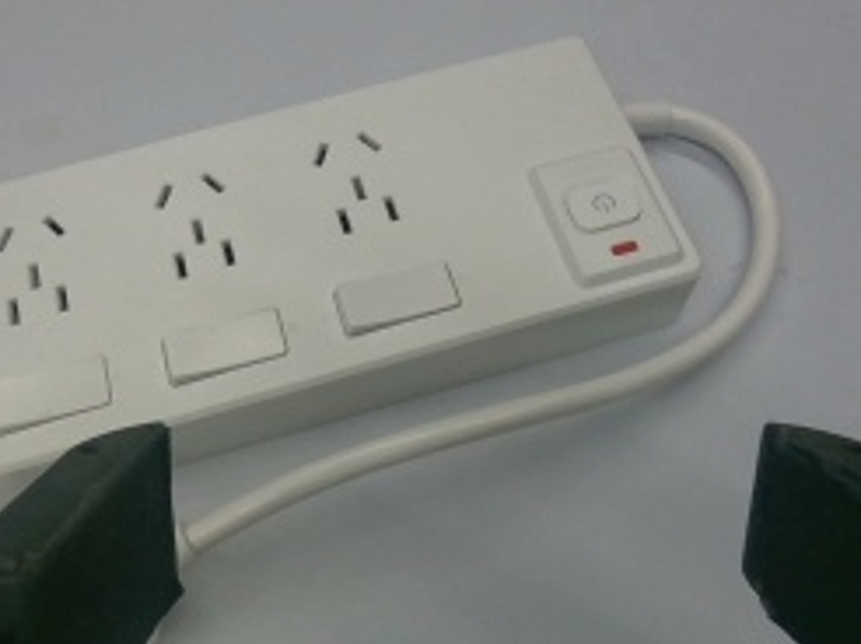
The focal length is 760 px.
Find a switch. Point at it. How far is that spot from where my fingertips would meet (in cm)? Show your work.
Where the fingertips would meet: at (451, 463), depth ≈ 11.2 cm
Switch: at (215, 348), depth ≈ 18.5 cm
Ahead = object depth − fingertip depth = 18.5 − 11.2 = 7.3 cm
Right of the fingertips ≈ -5.1 cm
Down from the fingertips ≈ -2.4 cm
Distance = √(ahead² + right² + down²) = √(7.3² + (-5.1)² + (-2.4)²) = 9.2 cm
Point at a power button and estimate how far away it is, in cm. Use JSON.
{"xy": [600, 201], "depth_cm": 19.2}
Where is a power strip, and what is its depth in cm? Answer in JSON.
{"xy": [260, 274], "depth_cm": 19.3}
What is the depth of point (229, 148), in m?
0.209
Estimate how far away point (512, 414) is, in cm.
17.5
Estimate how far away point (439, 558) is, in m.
0.188
